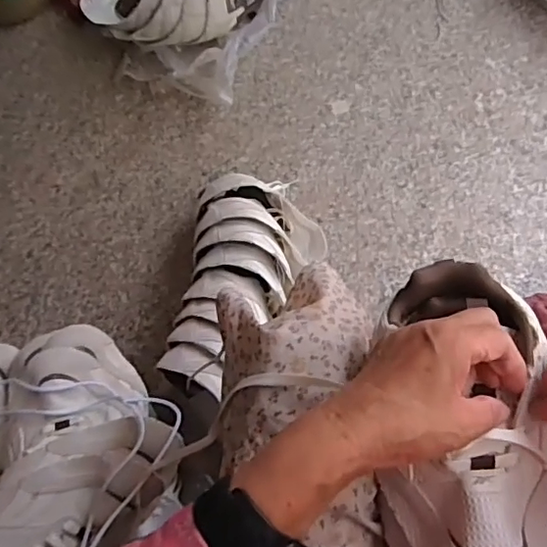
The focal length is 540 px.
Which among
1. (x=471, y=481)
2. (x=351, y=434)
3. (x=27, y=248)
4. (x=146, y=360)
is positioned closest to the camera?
(x=351, y=434)

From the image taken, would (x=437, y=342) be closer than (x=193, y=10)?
Yes

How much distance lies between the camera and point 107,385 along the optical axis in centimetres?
68.7

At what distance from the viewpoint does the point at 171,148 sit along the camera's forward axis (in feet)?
3.28

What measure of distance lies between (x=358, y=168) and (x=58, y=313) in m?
0.54

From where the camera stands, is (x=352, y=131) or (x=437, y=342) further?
(x=352, y=131)

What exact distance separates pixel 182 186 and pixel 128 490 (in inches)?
21.46

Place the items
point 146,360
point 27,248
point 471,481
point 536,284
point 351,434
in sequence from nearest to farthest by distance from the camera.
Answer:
1. point 351,434
2. point 471,481
3. point 536,284
4. point 146,360
5. point 27,248

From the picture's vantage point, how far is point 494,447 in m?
0.34

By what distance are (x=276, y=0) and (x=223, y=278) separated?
1.972ft

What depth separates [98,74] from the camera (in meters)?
1.07

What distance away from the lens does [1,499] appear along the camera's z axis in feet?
1.94

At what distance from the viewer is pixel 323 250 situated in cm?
85.8

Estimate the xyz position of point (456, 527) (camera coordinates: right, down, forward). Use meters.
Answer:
(0.115, 0.158, 0.338)

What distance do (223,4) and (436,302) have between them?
2.641 feet

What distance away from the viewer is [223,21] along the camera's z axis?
99.6cm

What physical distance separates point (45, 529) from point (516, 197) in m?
0.76

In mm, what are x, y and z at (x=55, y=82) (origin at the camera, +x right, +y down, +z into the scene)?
(-417, -372, 1092)

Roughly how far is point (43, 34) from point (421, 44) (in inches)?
29.84

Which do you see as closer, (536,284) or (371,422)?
(371,422)

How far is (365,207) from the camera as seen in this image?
89.0cm

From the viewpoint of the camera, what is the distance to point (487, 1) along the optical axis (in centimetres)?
96.0

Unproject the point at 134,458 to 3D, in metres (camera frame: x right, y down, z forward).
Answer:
(-0.136, 0.184, 0.580)
